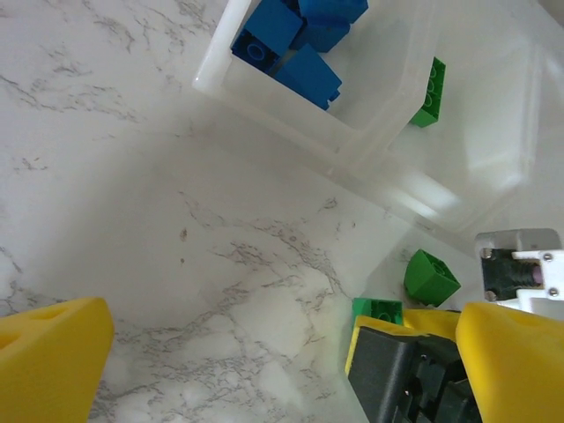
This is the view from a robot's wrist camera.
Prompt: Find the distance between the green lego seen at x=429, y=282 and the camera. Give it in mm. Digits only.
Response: 274

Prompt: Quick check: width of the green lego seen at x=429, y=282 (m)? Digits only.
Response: 0.04

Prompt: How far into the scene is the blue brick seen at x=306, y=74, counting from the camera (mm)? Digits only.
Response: 241

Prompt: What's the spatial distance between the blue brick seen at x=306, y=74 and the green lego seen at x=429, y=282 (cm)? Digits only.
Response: 19

